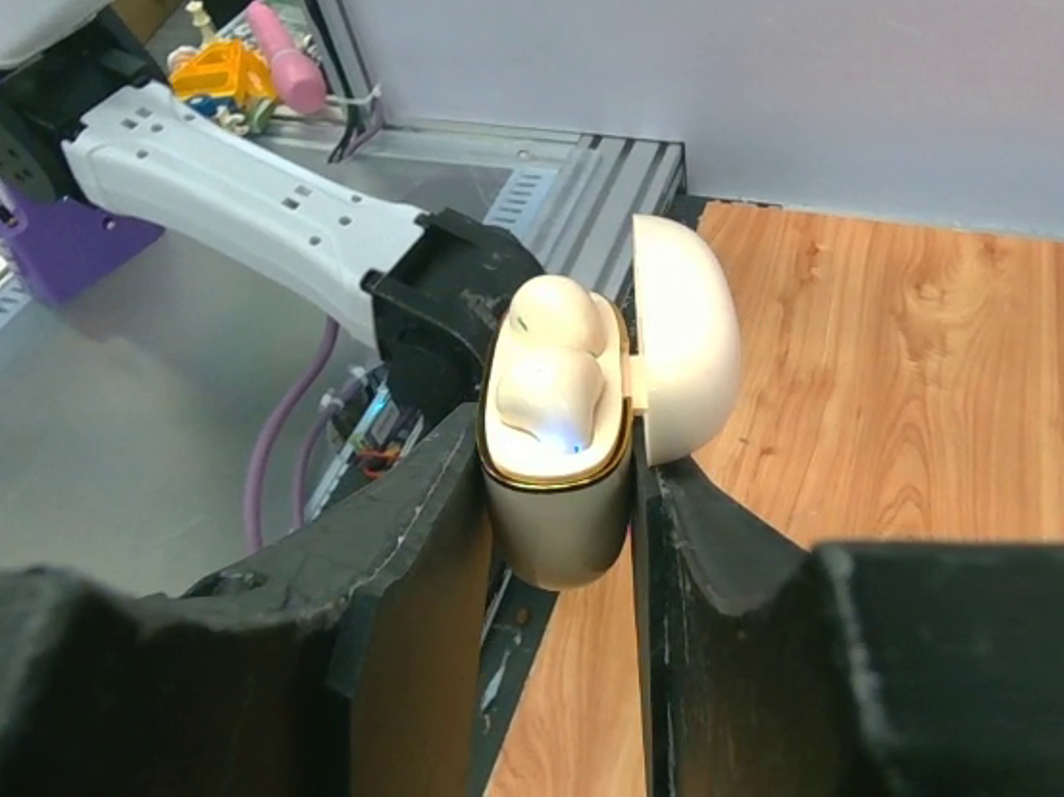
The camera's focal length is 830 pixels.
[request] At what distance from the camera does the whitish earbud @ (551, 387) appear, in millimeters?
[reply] 111
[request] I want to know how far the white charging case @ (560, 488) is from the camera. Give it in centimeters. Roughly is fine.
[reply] 11
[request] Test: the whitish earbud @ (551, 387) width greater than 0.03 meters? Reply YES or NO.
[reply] NO
